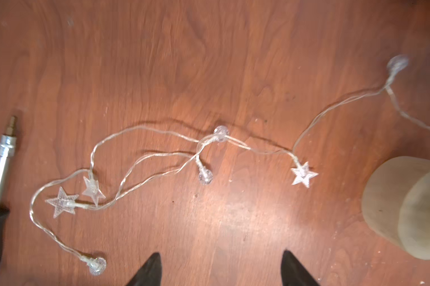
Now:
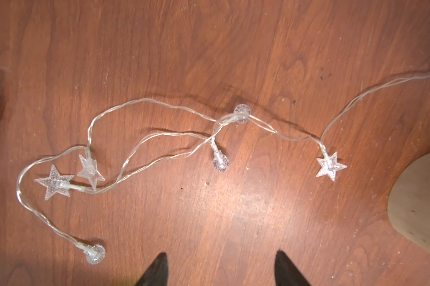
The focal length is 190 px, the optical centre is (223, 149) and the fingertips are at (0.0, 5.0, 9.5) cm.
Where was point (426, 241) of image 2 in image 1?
[394, 237]
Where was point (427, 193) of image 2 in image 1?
[390, 193]
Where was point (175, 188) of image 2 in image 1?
[167, 201]
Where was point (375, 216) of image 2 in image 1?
[351, 218]
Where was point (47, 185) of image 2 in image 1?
[56, 204]
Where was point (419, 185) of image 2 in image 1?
[383, 186]
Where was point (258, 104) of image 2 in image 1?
[236, 124]
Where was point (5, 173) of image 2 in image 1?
[20, 196]
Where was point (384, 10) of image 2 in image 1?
[334, 43]
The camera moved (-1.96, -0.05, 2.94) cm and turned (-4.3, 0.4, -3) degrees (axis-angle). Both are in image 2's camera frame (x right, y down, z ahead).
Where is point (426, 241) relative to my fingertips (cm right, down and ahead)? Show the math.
Match in image 1: (394, 237)
Lens distortion: small
Corrected for the turn = (394, 237) rotated by (4.3, -0.4, 3) degrees = (382, 228)
Disparity in x = 382 - 426 = -44 px
Pixels from centre = 382 - 223 = 159 px
Depth = (focal length * move right - pixels from centre * move ahead) / disparity = (190 * (-1.96) - 159 * 2.94) / (-44) = (-372.4 - 467.46) / (-44) = -839.86 / (-44) = 19.1 cm
Right of the camera ~ 20.5 cm
Down from the camera ~ 8.6 cm
Offset = (right, down, depth) - fingertips = (20.5, 8.6, 19.1) - (0.0, 5.0, 9.5) = (20.5, 3.6, 9.6) cm
Between the fingers? no
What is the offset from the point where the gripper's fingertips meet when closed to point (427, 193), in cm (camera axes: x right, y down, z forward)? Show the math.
Match in image 1: (390, 193)
Lens distortion: small
Corrected for the turn = (390, 193) rotated by (4.3, -0.4, 3) degrees = (383, 186)
Disparity in x = 383 - 427 = -44 px
Pixels from centre = 383 - 223 = 160 px
Depth = (focal length * move right - pixels from centre * move ahead) / disparity = (190 * (-1.96) - 160 * 2.94) / (-44) = (-372.4 - 470.4) / (-44) = -842.8 / (-44) = 19.2 cm
Right of the camera ~ 20.7 cm
Down from the camera ~ 4.1 cm
Offset = (right, down, depth) - fingertips = (20.7, 4.1, 19.2) - (0.0, 5.0, 9.5) = (20.7, -0.9, 9.7) cm
Between the fingers? no
